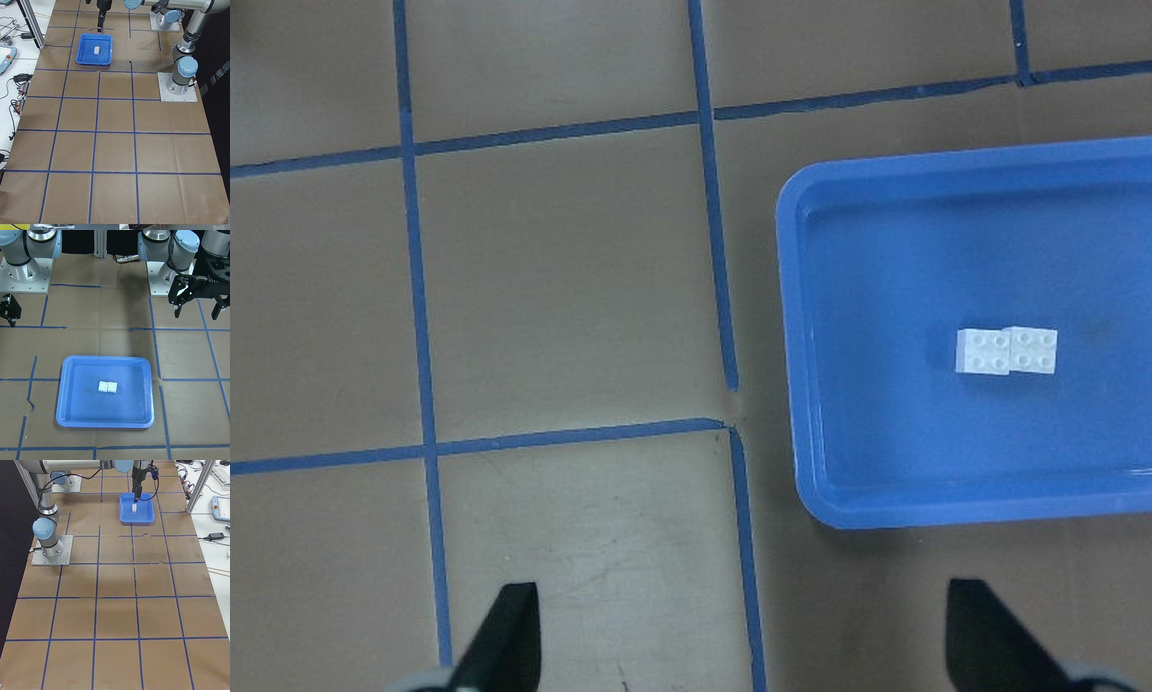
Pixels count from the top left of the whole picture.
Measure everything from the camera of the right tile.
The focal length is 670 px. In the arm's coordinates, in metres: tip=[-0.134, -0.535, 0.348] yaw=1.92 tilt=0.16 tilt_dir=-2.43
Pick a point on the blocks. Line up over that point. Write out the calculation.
Blocks: pixel (1008, 350)
Where the gripper would land: (738, 442)
Offset right in the image ≈ 0.198 m
Offset up in the image ≈ 0.066 m
Image right, in the arm's axes = (cos(yaw), sin(yaw)) = (cos(1.92), sin(1.92)) = (-0.342, 0.940)
Image up, in the arm's axes = (-sin(yaw), cos(yaw)) = (-0.940, -0.342)
Move = offset right × image right + offset up × image up = 0.198 × (-0.342, 0.940) + 0.066 × (-0.940, -0.342) = (-0.130, 0.164) m
Target = tip + move = (-0.134, -0.535) + (-0.130, 0.164) = (-0.264, -0.371) m
Length of the move = √((-0.130)² + 0.164²) = 0.209 m
Lined up before the move (within 0.02 m)? 0.209 ≥ 0.02, so no
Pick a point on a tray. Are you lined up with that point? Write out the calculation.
Tray: pixel (879, 461)
Where the gripper would land: (738, 442)
Offset right in the image ≈ 0.107 m
Offset up in the image ≈ -0.016 m
Image right, in the arm's axes = (cos(yaw), sin(yaw)) = (cos(1.92), sin(1.92)) = (-0.342, 0.940)
Image up, in the arm's axes = (-sin(yaw), cos(yaw)) = (-0.940, -0.342)
Move = offset right × image right + offset up × image up = 0.107 × (-0.342, 0.940) + (-0.016) × (-0.940, -0.342) = (-0.022, 0.106) m
Target = tip + move = (-0.134, -0.535) + (-0.022, 0.106) = (-0.156, -0.429) m
Length of the move = √((-0.022)² + 0.106²) = 0.108 m
Lined up (within 0.02 m)? 0.108 ≥ 0.02, so no
